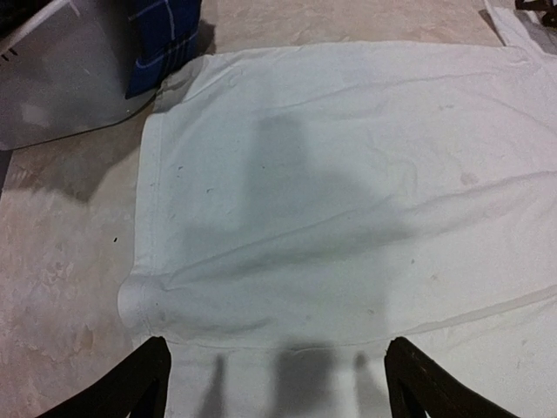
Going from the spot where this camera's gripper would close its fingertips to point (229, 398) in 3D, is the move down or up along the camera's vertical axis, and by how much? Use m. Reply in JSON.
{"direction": "down", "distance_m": 0.075}

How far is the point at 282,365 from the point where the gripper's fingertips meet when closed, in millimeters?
93

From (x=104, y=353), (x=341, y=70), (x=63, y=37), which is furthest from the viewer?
(x=341, y=70)

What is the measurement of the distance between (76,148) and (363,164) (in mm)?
284

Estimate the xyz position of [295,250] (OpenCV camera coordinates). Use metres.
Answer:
(0.013, 0.031, 0.198)

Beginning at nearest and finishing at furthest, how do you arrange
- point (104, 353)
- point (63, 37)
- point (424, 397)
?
point (424, 397), point (63, 37), point (104, 353)

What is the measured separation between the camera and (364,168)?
21.2cm

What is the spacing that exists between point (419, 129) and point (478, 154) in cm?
5.6

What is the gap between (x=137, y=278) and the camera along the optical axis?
0.657ft

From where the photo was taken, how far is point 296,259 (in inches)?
7.70

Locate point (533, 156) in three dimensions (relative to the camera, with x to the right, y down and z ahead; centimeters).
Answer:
(23.2, -4.4, 19.6)

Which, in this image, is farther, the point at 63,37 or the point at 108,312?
the point at 108,312

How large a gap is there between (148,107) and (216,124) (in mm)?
83

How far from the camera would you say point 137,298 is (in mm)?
184

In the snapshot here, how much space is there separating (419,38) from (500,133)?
13.4 cm

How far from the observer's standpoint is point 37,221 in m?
0.238

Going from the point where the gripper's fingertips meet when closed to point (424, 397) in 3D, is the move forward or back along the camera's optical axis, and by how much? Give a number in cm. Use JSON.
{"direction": "back", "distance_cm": 2.9}

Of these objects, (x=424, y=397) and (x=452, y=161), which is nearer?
(x=424, y=397)

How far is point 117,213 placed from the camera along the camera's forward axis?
0.227m

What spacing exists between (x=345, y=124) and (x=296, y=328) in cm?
15.9

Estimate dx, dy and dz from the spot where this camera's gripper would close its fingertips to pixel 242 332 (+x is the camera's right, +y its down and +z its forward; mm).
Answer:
(-23, 31, 89)

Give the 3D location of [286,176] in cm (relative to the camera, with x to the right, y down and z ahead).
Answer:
(0.8, -2.1, 21.8)

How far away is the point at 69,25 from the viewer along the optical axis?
5.47 inches

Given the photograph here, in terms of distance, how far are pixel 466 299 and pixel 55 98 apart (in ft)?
1.167

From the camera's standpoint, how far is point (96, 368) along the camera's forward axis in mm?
181

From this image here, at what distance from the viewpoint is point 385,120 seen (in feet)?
0.739

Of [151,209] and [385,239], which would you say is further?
[151,209]
